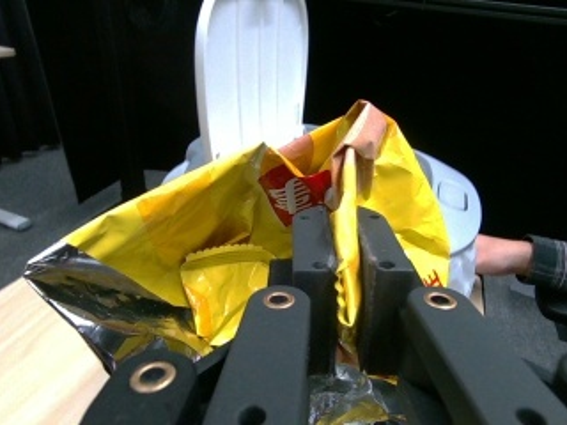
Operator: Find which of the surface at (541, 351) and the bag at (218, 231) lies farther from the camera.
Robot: surface at (541, 351)
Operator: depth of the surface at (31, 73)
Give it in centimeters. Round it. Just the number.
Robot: 241
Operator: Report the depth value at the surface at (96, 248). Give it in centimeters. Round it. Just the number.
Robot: 10
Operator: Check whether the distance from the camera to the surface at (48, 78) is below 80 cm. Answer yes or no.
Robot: no
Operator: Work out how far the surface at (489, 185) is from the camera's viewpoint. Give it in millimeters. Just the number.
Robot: 1318
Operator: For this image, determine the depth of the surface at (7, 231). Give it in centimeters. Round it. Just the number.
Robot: 177
